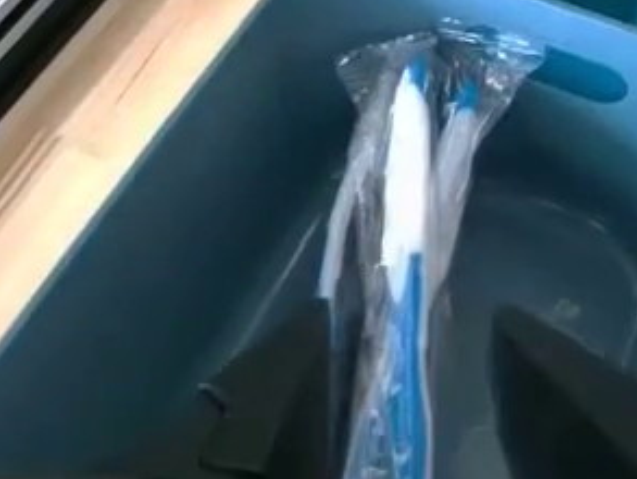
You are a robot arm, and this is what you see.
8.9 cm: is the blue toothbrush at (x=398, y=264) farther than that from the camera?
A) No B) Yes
B
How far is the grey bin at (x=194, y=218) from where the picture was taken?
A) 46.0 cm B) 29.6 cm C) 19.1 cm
C
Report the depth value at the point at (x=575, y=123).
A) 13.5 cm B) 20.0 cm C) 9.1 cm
B
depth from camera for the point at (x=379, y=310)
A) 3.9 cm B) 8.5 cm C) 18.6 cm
C
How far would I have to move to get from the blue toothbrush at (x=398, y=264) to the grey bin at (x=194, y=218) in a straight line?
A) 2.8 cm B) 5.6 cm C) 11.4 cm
B
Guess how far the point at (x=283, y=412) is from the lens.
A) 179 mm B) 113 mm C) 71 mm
C
